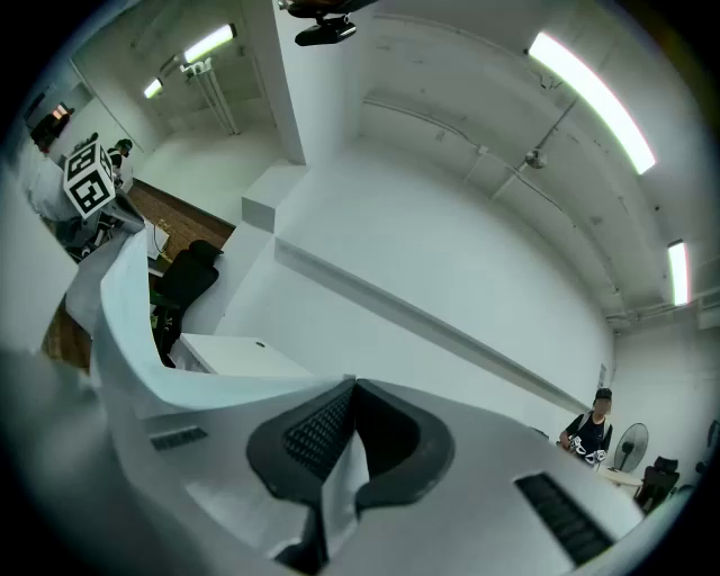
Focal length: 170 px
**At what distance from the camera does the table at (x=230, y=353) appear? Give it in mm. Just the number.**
636

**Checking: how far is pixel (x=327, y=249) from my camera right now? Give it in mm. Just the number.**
1231

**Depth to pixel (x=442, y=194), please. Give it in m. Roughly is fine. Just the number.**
1.43

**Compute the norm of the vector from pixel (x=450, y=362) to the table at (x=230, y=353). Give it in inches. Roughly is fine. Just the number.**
58

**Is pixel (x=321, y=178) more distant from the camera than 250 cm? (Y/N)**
N

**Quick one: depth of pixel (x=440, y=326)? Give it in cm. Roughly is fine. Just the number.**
128

